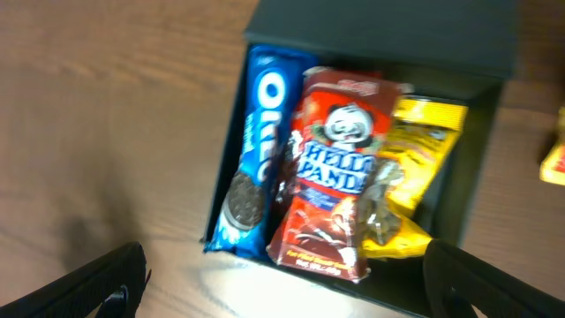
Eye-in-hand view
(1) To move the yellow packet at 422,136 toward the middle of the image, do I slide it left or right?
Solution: Left.
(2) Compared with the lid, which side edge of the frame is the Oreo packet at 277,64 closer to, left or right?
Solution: Left.
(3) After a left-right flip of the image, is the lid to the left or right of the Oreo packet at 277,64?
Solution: Left.
